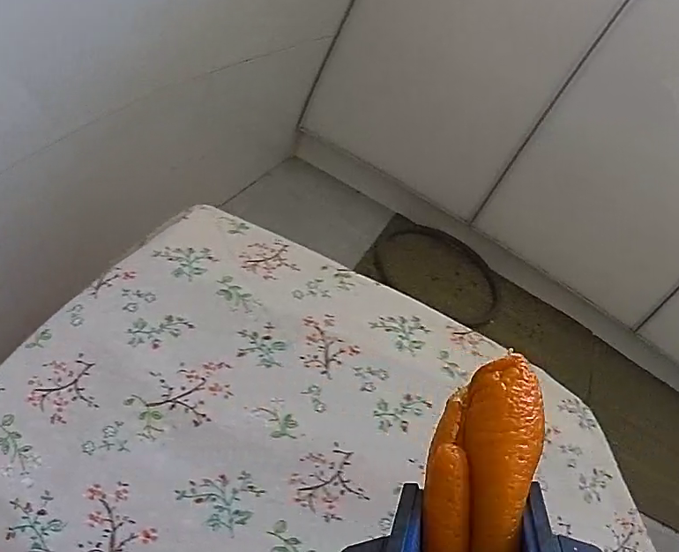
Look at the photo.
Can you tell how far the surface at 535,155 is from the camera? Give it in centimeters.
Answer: 91.5 cm
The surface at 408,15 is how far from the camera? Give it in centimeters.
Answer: 88.3 cm
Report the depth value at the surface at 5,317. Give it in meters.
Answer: 0.522 m
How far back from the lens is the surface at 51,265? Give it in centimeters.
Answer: 57.4 cm
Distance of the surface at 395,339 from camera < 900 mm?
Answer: Yes
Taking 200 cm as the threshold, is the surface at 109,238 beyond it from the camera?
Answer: No
